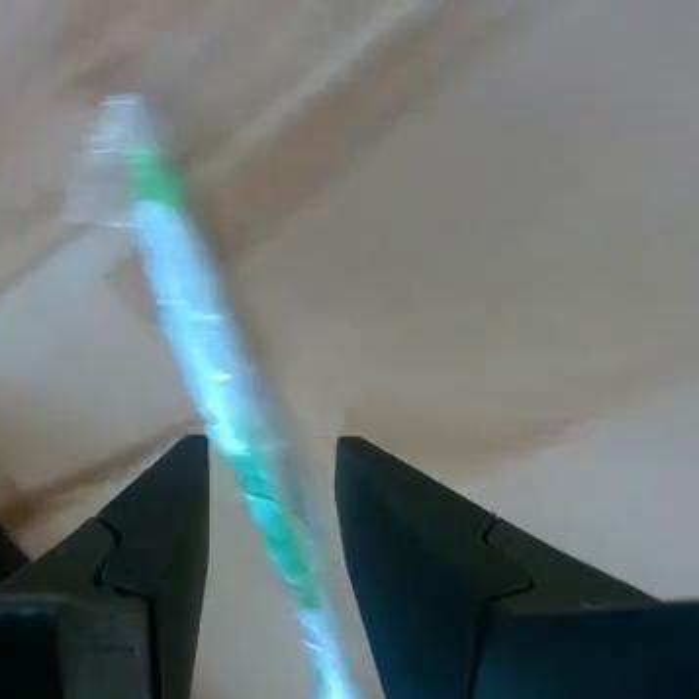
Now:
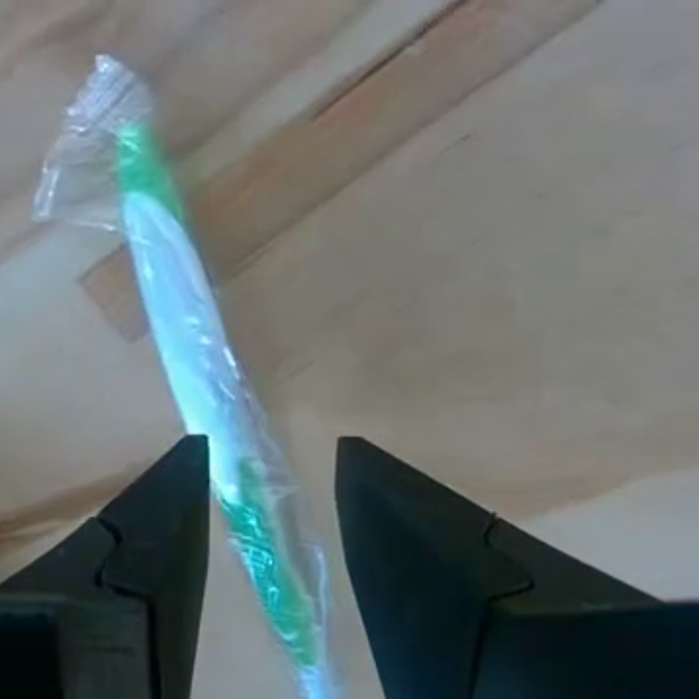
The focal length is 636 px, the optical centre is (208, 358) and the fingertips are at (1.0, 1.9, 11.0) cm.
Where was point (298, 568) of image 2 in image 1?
[304, 516]
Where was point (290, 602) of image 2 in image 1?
[296, 547]
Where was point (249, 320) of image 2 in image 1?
[255, 292]
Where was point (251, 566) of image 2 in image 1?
[260, 516]
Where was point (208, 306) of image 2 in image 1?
[215, 296]
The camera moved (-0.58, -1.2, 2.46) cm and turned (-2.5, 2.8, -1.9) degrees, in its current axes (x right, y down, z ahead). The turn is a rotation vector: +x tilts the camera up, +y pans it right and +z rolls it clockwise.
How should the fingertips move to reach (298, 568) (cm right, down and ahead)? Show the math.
In image 1: (304, 516)
Lens distortion: small
Corrected for the turn = (304, 516) rotated by (2.5, -2.8, 1.9) degrees = (267, 489)
Parallax in y = 489 - 568 = -79 px
Pixels from centre = 489 - 358 = 131 px
Depth = (focal length * move down - pixels from centre * move ahead) / parallax = (636 * (-1.2) - 131 * 2.46) / (-79) = (-763.2 - 322.26) / (-79) = -1085.46 / (-79) = 13.7 cm
Right of the camera = (x - centre x) * depth / focal length = (298 - 208) * 13.7 / 636 = 1.9 cm
Down from the camera = (y - centre y) * depth / focal length = (568 - 358) * 13.7 / 636 = 4.5 cm
Offset = (right, down, depth) - fingertips = (1.9, 4.5, 13.7) - (1.0, 1.9, 11.0) = (0.9, 2.6, 2.7) cm
Between the fingers? no
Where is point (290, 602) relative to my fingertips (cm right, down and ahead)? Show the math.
In image 1: (296, 547)
Lens distortion: small
Corrected for the turn = (296, 547) rotated by (2.5, -2.8, 1.9) degrees = (258, 519)
Parallax in y = 519 - 602 = -83 px
Pixels from centre = 519 - 358 = 161 px
Depth = (focal length * move down - pixels from centre * move ahead) / parallax = (636 * (-1.2) - 161 * 2.46) / (-83) = (-763.2 - 396.06) / (-83) = -1159.26 / (-83) = 14.0 cm
Right of the camera = (x - centre x) * depth / focal length = (290 - 208) * 14.0 / 636 = 1.8 cm
Down from the camera = (y - centre y) * depth / focal length = (602 - 358) * 14.0 / 636 = 5.4 cm
Offset = (right, down, depth) - fingertips = (1.8, 5.4, 14.0) - (1.0, 1.9, 11.0) = (0.8, 3.5, 3.0) cm
Between the fingers? no
